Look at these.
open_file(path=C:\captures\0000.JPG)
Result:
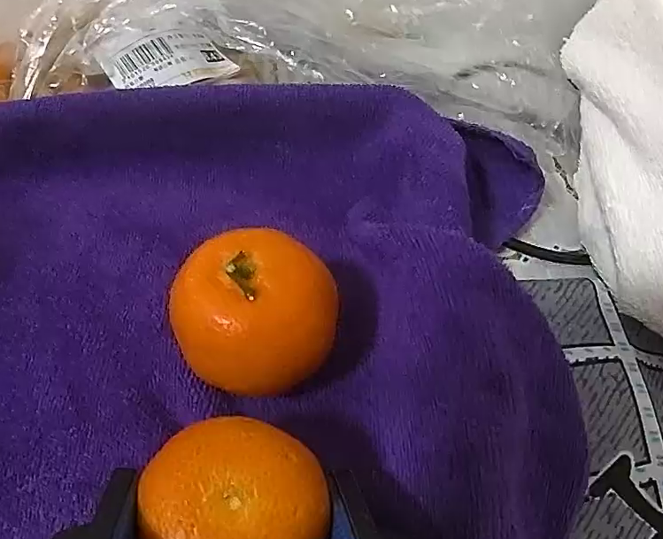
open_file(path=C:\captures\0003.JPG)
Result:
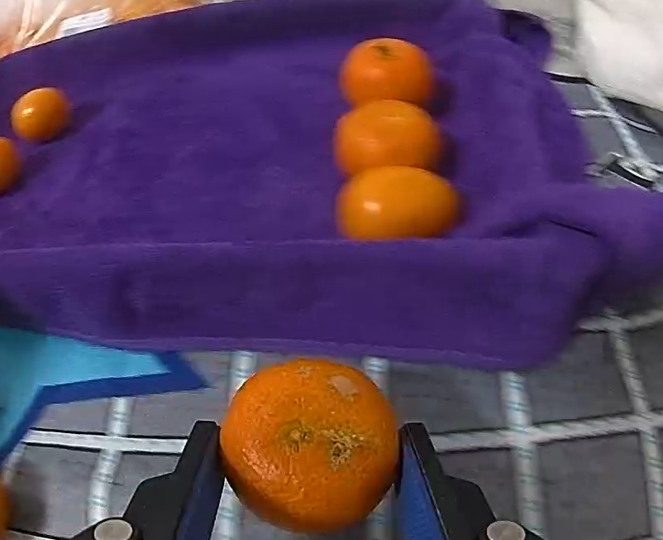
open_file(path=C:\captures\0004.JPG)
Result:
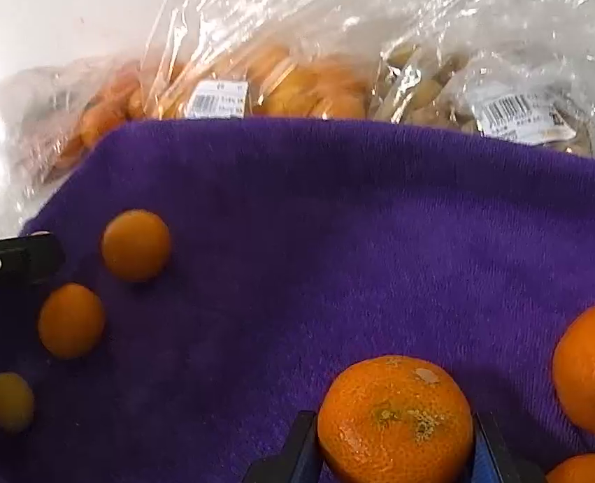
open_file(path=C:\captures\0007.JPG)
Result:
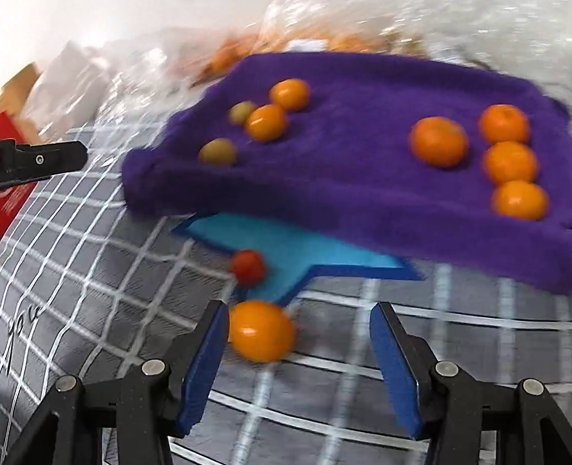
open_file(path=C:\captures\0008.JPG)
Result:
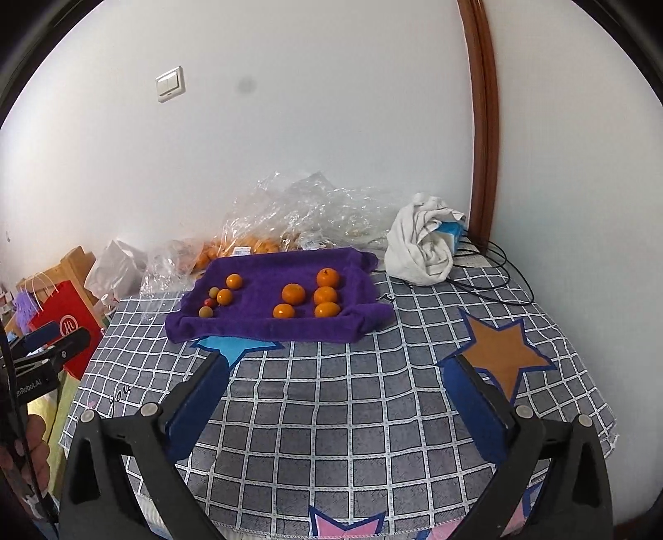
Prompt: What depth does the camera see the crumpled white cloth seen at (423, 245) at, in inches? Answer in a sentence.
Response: From the viewpoint of this photo, the crumpled white cloth seen at (423, 245) is 18.9 inches away.

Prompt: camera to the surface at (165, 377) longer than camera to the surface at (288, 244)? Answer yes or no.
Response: No.

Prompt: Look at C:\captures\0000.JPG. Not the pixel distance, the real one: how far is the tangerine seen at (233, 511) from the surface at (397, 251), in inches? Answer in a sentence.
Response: distance from the tangerine seen at (233, 511) to the surface at (397, 251) is roughly 3.2 inches

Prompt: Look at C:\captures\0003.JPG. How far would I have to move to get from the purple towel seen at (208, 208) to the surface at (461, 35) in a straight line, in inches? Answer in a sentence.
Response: distance from the purple towel seen at (208, 208) to the surface at (461, 35) is roughly 6.3 inches

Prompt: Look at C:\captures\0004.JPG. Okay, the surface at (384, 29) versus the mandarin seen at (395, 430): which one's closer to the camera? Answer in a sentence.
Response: Between the surface at (384, 29) and the mandarin seen at (395, 430), the one more in the foreground is the mandarin seen at (395, 430).

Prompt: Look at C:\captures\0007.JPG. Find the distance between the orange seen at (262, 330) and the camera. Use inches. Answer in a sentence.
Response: The estimated depth of the orange seen at (262, 330) from the camera is 5.8 inches.

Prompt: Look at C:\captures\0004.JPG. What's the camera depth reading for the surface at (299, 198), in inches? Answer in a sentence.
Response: The estimated depth of the surface at (299, 198) from the camera is 8.1 inches.

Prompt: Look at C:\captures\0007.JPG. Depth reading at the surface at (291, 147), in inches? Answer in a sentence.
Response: From the lens, the surface at (291, 147) is about 10.0 inches away.

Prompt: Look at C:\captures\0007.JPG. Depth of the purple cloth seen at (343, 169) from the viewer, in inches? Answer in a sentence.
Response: The camera is separated from the purple cloth seen at (343, 169) by 9.0 inches.

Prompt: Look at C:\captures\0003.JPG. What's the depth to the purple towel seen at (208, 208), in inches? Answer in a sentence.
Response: The purple towel seen at (208, 208) sits 8.2 inches from the camera.

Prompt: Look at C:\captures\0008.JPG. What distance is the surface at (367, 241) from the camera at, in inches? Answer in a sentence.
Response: Seen from the camera, the surface at (367, 241) lies at a depth of 23.5 inches.

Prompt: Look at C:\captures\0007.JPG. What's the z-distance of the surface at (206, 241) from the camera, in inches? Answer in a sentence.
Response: In camera coordinates, the surface at (206, 241) has a depth of 8.5 inches.

